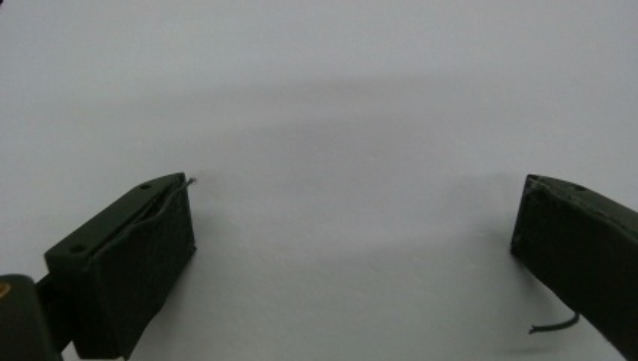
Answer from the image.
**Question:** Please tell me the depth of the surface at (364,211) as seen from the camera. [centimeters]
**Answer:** 10.4 cm

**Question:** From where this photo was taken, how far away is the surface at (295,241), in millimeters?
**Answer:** 101 mm

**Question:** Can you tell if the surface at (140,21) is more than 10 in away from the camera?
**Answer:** No

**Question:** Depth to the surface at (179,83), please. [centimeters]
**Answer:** 12.8 cm

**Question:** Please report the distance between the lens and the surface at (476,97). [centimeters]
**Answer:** 12.4 cm

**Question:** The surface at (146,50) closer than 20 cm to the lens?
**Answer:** Yes

